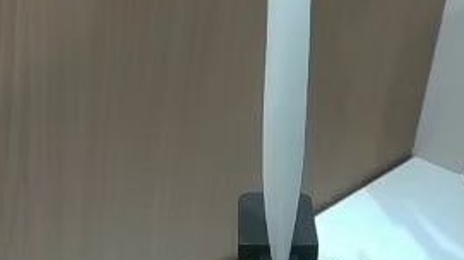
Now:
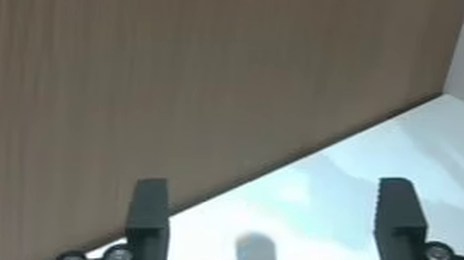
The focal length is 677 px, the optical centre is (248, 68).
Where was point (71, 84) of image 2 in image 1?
[46, 210]
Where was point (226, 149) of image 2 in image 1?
[200, 242]
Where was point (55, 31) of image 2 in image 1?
[29, 167]
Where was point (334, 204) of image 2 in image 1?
out of view
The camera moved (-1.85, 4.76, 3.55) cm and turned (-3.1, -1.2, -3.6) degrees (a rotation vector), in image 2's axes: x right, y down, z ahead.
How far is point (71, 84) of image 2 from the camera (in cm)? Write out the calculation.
Match in image 1: (46, 210)
Lens distortion: small
Without the rotation = (46, 210) rotated by (3.1, 1.2, 3.6) degrees = (56, 159)
Disparity in y = 159 - 84 = 75 px
Pixels from centre = 159 - 68 = 91 px
Depth = (focal length * move down - pixels from centre * move ahead) / disparity = (677 * 4.76 - 91 * 3.55) / 75 = (3222.52 - 323.05) / 75 = 2899.47 / 75 = 38.7 cm
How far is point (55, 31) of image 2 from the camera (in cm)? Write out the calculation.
Match in image 1: (29, 167)
Lens distortion: small
Without the rotation = (29, 167) rotated by (3.1, 1.2, 3.6) degrees = (41, 116)
Disparity in y = 116 - 31 = 85 px
Pixels from centre = 116 - 68 = 48 px
Depth = (focal length * move down - pixels from centre * move ahead) / disparity = (677 * 4.76 - 48 * 3.55) / 85 = (3222.52 - 170.4) / 85 = 3052.12 / 85 = 35.9 cm
